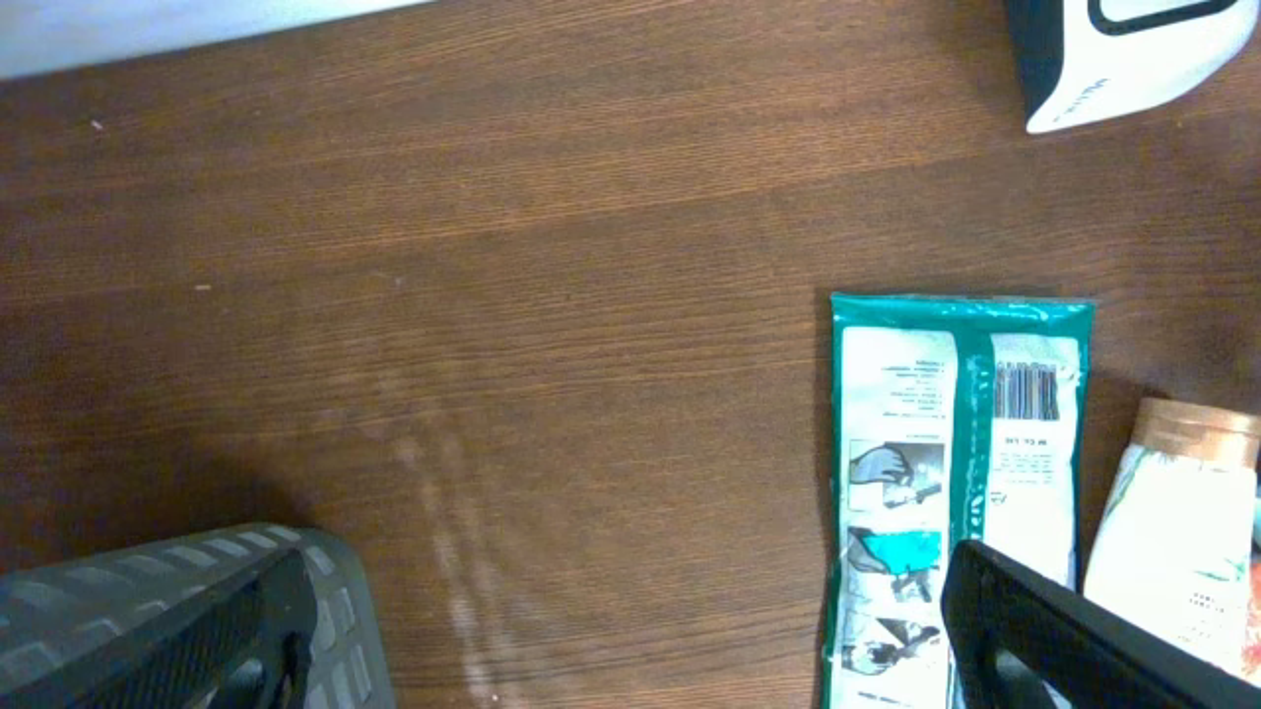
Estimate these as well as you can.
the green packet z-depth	34.6 centimeters
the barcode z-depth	34.4 centimeters
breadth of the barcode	3.3 centimeters
